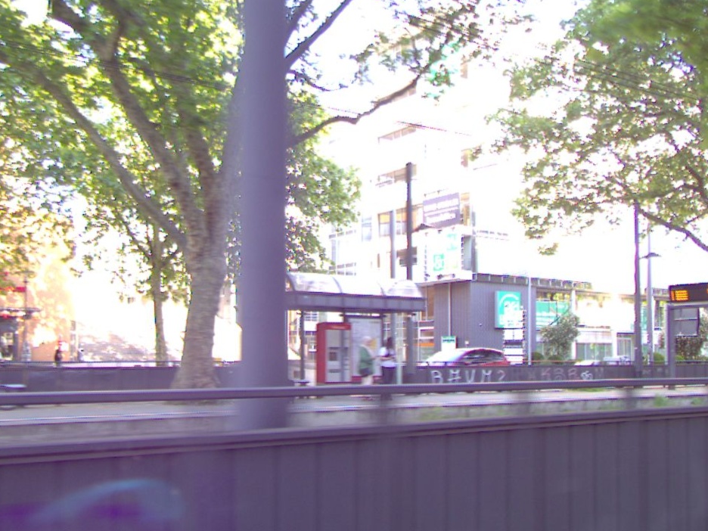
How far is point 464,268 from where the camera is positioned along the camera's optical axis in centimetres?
5561

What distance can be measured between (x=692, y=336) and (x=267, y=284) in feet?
202

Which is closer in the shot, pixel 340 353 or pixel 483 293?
pixel 340 353

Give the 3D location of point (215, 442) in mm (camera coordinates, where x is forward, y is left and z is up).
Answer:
(11118, 2130, -2601)

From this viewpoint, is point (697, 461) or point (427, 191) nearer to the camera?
point (697, 461)

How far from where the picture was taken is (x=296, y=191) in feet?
8.54

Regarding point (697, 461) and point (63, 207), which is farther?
point (63, 207)

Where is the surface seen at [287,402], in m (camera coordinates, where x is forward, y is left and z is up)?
(2.34, 0.21, -0.42)

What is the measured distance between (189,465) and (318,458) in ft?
5.66

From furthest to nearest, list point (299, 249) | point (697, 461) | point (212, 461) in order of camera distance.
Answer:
point (212, 461), point (697, 461), point (299, 249)

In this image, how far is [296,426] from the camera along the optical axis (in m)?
2.71

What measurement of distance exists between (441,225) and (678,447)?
5251 centimetres

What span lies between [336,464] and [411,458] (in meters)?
1.19

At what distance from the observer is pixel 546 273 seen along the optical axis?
200 ft

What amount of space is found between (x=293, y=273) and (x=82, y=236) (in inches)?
1516

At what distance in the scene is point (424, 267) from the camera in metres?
57.0

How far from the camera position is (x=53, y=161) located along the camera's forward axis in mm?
26871

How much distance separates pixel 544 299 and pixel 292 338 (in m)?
61.5

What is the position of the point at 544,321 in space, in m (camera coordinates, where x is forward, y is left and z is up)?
(50.82, -12.28, -3.61)

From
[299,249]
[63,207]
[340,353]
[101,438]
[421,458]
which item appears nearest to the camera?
[299,249]

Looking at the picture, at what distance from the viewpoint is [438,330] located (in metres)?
57.6

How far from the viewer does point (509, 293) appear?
58100 mm

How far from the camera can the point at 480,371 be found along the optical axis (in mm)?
24205
